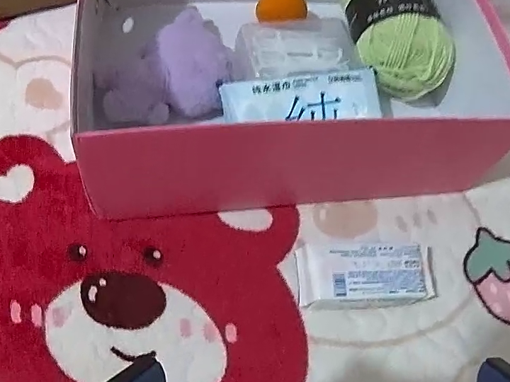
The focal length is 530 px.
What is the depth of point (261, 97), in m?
0.354
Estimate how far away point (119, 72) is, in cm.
33.7
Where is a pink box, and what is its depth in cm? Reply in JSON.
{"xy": [297, 173], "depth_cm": 32.3}
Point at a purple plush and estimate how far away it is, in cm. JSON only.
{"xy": [176, 66], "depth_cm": 34.6}
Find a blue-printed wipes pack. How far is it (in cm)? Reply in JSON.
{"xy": [300, 102], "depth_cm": 36.3}
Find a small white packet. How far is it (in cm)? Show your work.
Position in the image: (367, 274)
Opposite edges: (296, 277), (429, 270)
Size in pixels = √((429 − 296)² + (277 − 270)²) = 133 px
Actual size ≈ 9.0 cm
Depth = focal length × actual size ÷ size in pixels = 530 × 9.0 ÷ 133 = 35.9 cm
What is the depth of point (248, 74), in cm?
37.2
